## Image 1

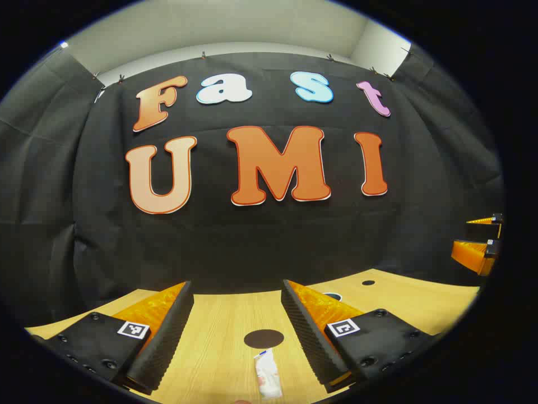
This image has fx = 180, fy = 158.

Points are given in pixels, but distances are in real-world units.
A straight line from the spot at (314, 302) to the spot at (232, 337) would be 34.3 cm long.
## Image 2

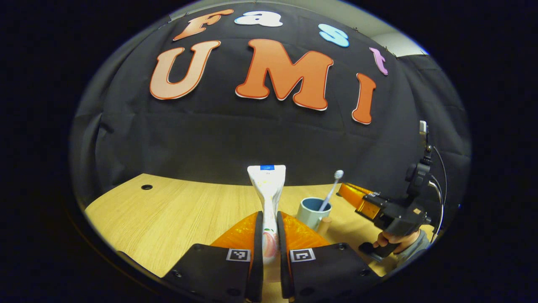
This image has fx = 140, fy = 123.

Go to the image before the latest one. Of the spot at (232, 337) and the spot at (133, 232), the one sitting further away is the spot at (133, 232).
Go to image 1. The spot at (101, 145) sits 46.9 cm from the camera.
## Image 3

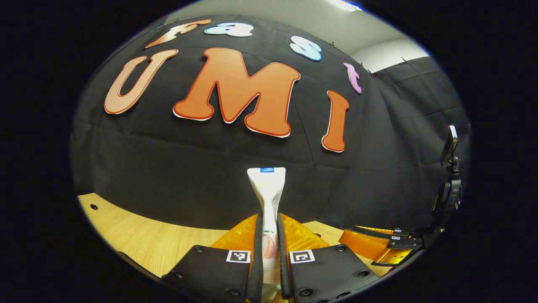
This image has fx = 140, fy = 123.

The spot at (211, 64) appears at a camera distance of 29.9 cm.
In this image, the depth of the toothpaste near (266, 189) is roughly 13.8 cm.
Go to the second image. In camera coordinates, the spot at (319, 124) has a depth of 51.4 cm.
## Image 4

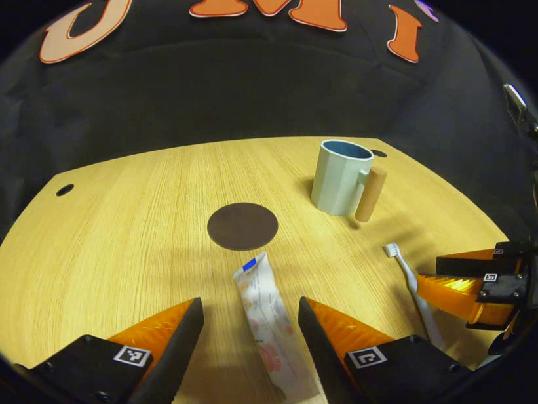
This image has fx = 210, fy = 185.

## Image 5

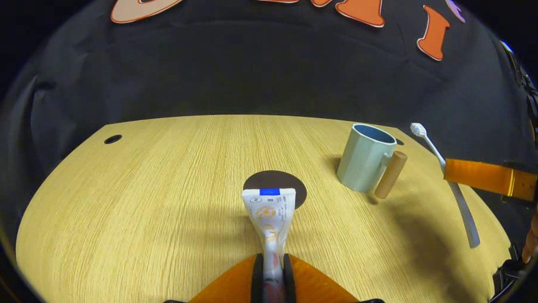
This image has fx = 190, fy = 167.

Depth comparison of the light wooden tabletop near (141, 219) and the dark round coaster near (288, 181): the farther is the dark round coaster.
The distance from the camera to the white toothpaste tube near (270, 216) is 13.5 cm.
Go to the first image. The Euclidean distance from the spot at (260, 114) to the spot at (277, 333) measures 80.3 cm.
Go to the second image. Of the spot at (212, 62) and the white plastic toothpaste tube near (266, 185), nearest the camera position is the white plastic toothpaste tube near (266, 185).
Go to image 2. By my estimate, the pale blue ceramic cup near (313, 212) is 25.8 cm from the camera.
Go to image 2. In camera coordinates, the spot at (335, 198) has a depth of 50.9 cm.
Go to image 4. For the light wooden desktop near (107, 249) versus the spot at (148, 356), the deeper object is the light wooden desktop near (107, 249).
